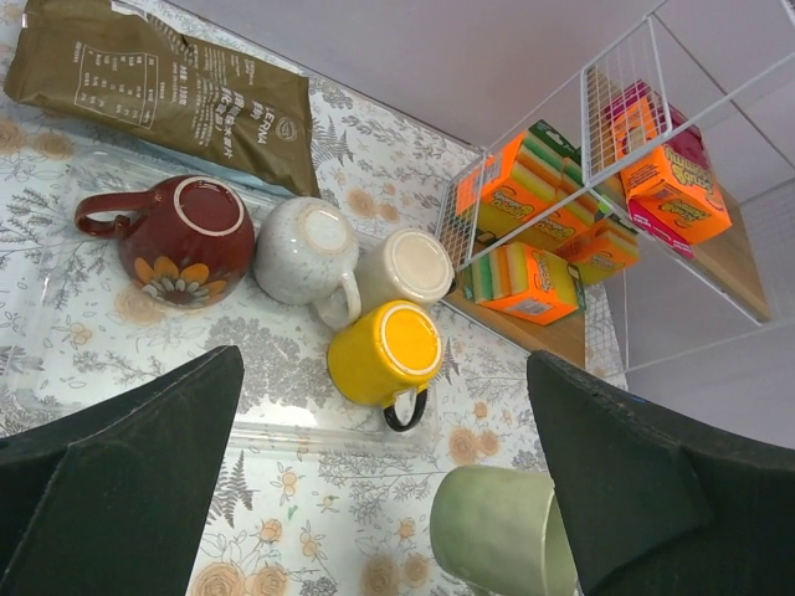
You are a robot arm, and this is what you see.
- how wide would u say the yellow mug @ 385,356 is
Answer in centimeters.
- 9.2 centimeters
